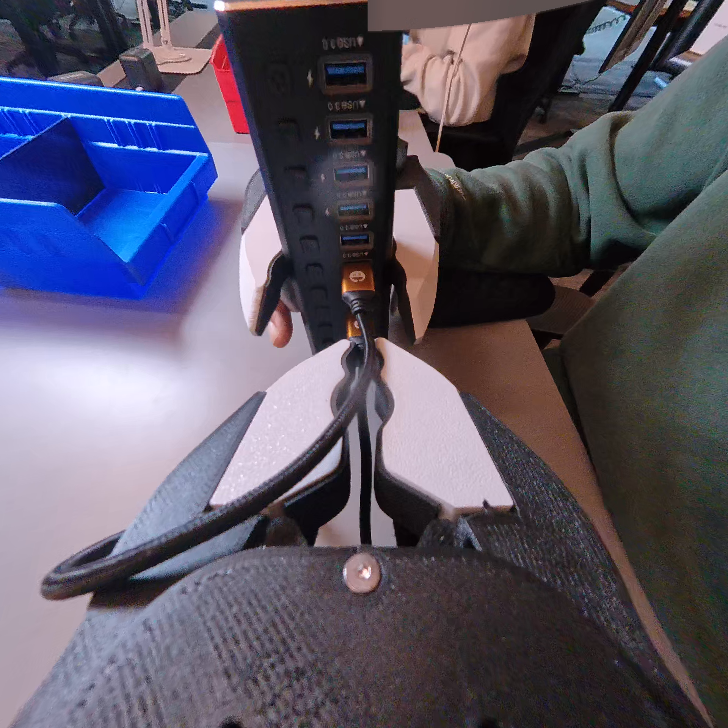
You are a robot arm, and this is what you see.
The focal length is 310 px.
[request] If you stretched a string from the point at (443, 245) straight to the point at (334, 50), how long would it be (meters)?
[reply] Approx. 0.231 meters.
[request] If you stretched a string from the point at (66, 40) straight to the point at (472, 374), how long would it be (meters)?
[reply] Approx. 4.671 meters.
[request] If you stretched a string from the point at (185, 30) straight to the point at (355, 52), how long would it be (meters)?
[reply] Approx. 1.485 meters.
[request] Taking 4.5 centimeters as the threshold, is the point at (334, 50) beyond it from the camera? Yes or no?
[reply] Yes.
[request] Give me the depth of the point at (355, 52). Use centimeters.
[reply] Approx. 8.4 centimeters.
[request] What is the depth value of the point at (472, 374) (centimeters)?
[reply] Approx. 27.5 centimeters.
